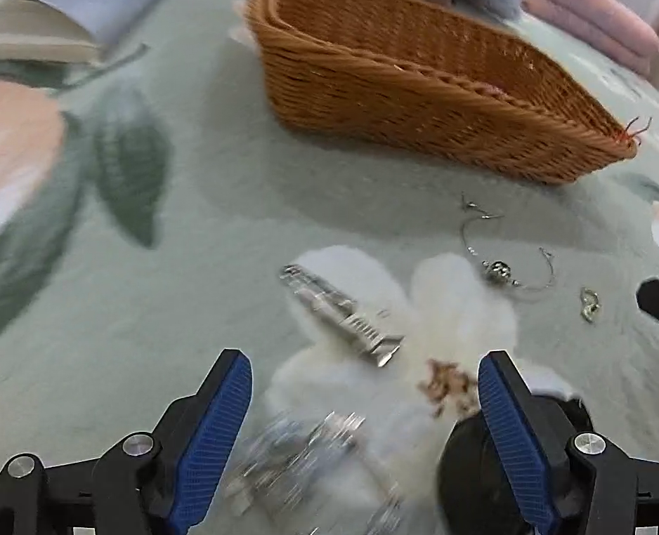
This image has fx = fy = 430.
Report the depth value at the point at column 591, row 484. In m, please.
0.061 metres
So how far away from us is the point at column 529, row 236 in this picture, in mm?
244 millimetres
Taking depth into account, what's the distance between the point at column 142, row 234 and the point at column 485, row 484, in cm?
15.7 centimetres
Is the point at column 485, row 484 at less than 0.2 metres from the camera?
Yes
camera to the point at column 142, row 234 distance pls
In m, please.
0.168 metres
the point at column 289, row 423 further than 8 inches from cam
No
